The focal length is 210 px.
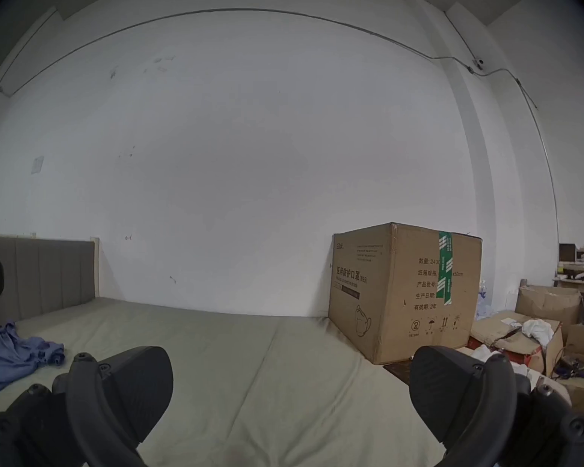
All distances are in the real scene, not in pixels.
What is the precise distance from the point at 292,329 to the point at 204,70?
1.843 meters

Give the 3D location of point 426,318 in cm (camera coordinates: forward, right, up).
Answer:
(64.2, 49.9, -30.3)

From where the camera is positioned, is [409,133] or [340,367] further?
[409,133]

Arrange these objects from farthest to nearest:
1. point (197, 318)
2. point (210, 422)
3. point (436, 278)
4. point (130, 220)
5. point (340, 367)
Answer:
point (130, 220) > point (197, 318) > point (436, 278) > point (340, 367) > point (210, 422)

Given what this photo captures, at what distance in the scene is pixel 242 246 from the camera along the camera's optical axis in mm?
1176

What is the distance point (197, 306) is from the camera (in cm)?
110.5

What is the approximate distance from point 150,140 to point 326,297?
5.007 feet

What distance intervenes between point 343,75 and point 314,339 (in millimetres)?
1818

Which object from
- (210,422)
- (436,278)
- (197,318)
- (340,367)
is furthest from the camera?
(197,318)

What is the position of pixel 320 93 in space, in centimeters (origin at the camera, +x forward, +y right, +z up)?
(132.0, 20.8, 100.9)

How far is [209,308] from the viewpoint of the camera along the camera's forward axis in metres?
1.114

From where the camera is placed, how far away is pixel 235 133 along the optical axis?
1218mm

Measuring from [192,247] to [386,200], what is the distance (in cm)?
124.3

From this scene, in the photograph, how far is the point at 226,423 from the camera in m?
0.305

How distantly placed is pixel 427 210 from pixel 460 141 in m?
0.922

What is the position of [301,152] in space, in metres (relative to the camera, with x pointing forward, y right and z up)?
(1.265, 0.061, 0.503)

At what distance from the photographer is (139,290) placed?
41.51 inches

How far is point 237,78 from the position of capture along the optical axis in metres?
1.251

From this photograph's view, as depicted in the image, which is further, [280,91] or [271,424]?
[280,91]

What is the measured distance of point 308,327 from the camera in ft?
3.195

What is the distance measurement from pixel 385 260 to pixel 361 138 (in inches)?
39.50

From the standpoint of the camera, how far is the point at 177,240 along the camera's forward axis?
112.2 centimetres

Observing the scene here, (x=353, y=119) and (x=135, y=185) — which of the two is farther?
(x=353, y=119)
